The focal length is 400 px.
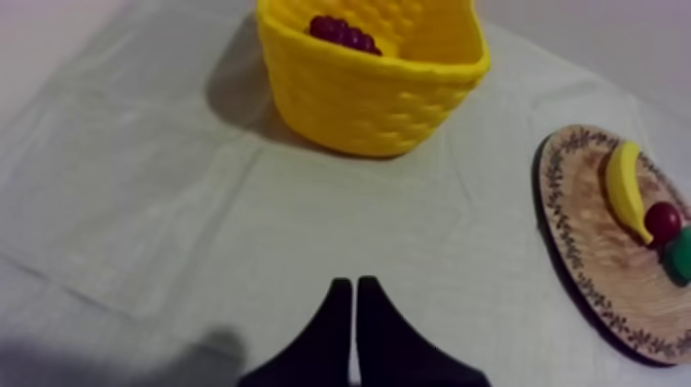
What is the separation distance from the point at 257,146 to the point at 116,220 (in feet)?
0.45

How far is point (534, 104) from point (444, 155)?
0.19 meters

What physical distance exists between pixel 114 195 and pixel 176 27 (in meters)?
0.26

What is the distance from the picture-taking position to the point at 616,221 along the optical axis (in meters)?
0.36

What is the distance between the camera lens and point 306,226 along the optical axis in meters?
0.30

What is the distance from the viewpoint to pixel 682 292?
311mm

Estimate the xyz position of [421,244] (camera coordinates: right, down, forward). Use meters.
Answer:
(0.060, 0.038, 0.311)

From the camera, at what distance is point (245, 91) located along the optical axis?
385mm

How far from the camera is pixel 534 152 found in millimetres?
401

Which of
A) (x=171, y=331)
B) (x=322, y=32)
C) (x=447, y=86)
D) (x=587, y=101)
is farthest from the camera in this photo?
(x=587, y=101)

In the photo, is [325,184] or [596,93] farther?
[596,93]

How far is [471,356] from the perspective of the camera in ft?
0.85

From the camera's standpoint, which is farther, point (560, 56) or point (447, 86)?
point (560, 56)

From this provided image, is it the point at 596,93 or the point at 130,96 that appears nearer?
the point at 130,96

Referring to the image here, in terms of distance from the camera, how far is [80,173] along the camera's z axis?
0.971ft

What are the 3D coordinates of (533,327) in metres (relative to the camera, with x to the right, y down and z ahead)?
(0.148, 0.104, 0.277)

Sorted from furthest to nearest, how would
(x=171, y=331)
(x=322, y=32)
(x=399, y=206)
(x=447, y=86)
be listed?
(x=322, y=32)
(x=399, y=206)
(x=447, y=86)
(x=171, y=331)

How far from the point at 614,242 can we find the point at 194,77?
1.549 feet

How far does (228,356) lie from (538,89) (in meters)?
0.49

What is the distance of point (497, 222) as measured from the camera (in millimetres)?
335

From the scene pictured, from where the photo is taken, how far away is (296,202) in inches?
12.43

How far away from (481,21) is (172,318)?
604 mm

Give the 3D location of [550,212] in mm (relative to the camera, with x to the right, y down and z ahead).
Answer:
(195, 15, 341)
